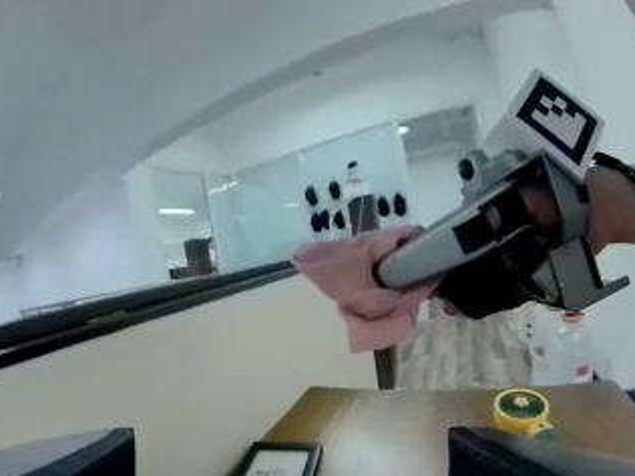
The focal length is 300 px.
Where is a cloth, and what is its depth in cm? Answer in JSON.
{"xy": [380, 316], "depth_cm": 19.6}
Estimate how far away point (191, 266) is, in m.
2.317
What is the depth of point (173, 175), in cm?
352.6
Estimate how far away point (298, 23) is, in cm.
145.7
